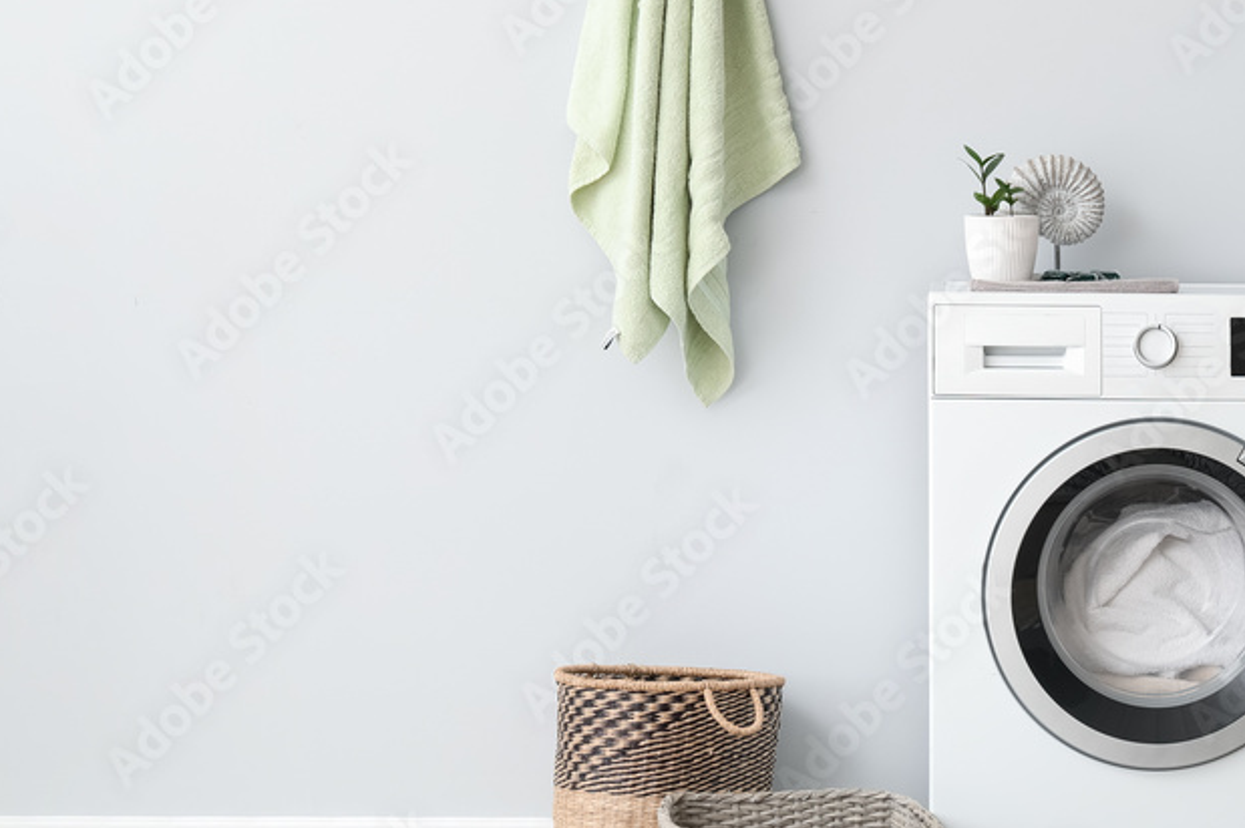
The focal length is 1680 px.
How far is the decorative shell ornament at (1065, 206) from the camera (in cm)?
237.5
